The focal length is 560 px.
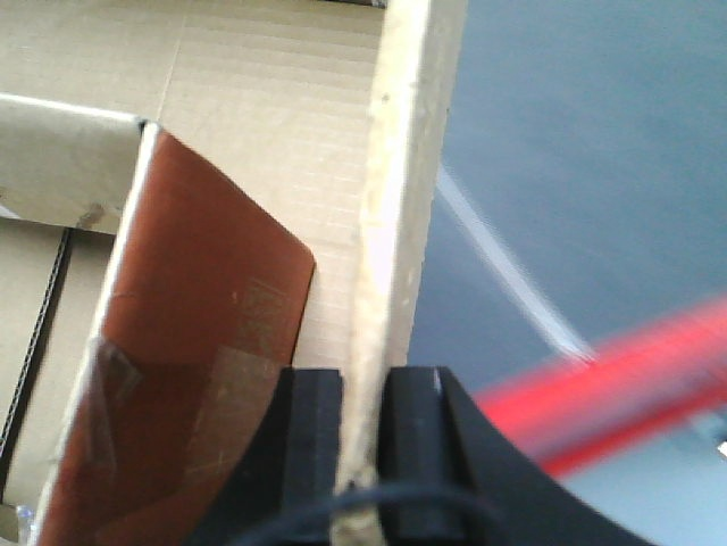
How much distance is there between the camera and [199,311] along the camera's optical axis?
15.2 centimetres

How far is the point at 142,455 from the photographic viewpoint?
0.14 m

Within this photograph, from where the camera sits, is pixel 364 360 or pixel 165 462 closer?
pixel 364 360

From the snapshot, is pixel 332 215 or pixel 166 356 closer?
pixel 166 356

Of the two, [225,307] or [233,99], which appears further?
[233,99]

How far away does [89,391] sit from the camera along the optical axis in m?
0.12

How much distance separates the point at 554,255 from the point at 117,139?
54.8 centimetres

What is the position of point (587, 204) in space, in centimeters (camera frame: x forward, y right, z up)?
(64.9, 25.7, 5.7)

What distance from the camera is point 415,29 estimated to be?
112mm

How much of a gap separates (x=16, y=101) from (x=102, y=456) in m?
0.10

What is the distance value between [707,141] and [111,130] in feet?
2.40

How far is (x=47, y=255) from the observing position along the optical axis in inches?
11.60

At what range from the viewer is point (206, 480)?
172mm

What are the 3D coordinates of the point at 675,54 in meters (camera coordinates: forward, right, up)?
(0.767, 0.421, 0.270)

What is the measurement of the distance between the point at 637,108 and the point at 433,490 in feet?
2.57

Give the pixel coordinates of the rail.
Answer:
(618, 387)

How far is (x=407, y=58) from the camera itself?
0.11 meters

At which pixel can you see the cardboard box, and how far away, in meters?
(410, 160), 0.112 meters

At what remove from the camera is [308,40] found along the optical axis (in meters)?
0.31
